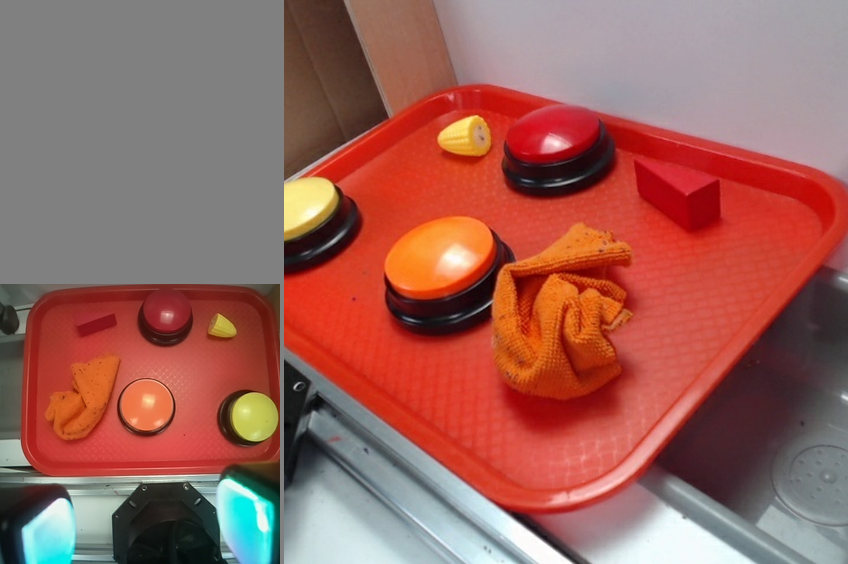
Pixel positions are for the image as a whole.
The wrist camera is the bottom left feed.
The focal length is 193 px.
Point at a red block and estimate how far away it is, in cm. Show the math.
Pixel: (96, 324)
Opposite edges: (77, 326), (113, 313)
Size in the image = sqrt((113 - 77)^2 + (326 - 313)^2) = 38 px
Real size ≈ 5.9 cm
Distance from the camera = focal length * real size / size in the image = 193 * 5.9 / 38 = 30.0 cm
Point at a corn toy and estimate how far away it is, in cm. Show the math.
Pixel: (222, 326)
Opposite edges: (218, 337), (227, 319)
Size in the image = sqrt((227 - 218)^2 + (337 - 319)^2) = 20 px
Real size ≈ 3.1 cm
Distance from the camera = focal length * real size / size in the image = 193 * 3.1 / 20 = 29.9 cm
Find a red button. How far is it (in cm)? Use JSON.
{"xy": [166, 309], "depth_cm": 27.4}
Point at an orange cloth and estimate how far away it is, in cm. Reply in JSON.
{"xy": [80, 398], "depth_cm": 27.9}
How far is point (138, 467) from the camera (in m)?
0.28
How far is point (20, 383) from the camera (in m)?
0.30
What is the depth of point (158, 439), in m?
0.30
